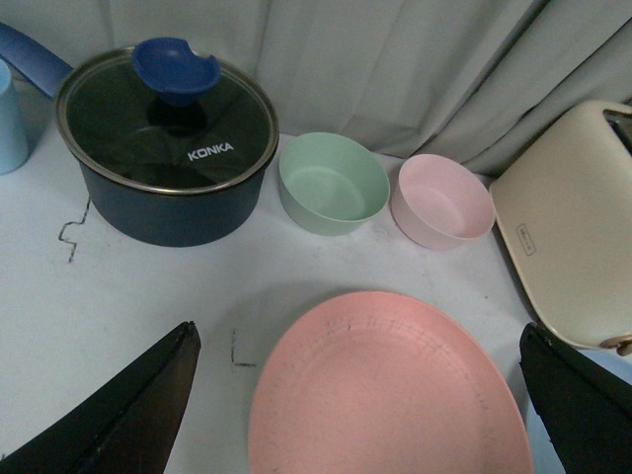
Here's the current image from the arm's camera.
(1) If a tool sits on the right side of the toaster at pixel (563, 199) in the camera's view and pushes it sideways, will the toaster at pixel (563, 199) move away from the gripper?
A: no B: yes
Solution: A: no
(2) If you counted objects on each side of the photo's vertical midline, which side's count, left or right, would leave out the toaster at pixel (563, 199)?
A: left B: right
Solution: A: left
